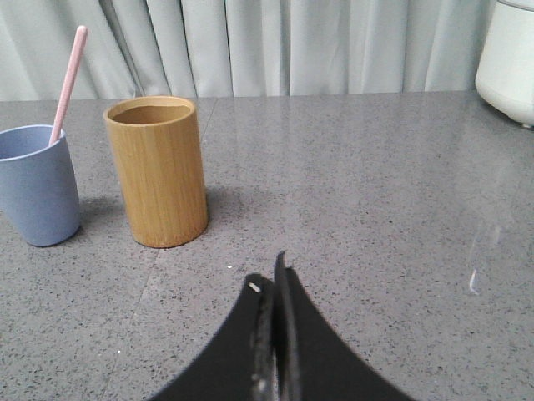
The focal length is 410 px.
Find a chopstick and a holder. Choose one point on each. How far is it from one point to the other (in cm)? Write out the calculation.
Chopstick: at (68, 81), depth ≈ 35.9 cm
Holder: at (158, 171), depth ≈ 36.5 cm
Offset in the image plane ≈ 10.8 cm
Depth offset = 36.5 − 35.9 = 0.6 cm
Straight-line distance = √(offset in the image plane² + depth offset²) = √(10.8² + 0.6²) = 10.8 cm
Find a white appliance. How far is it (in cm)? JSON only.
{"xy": [509, 58], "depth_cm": 60.7}
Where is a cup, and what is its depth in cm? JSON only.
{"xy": [37, 184], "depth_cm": 37.6}
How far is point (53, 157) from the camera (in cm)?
37.9
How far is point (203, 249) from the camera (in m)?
0.407
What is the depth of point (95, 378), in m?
0.291
